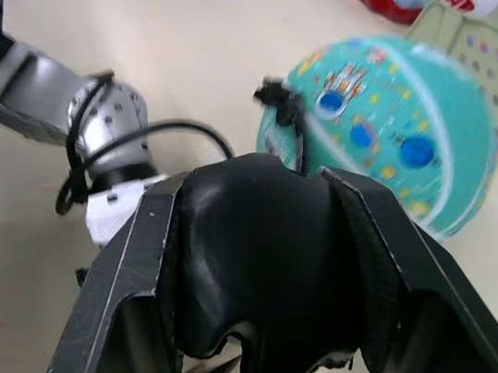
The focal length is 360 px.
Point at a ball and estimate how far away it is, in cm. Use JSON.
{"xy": [397, 115], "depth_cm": 21.5}
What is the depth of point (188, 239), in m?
0.070
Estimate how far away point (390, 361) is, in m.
0.061
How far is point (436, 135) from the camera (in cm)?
21.1
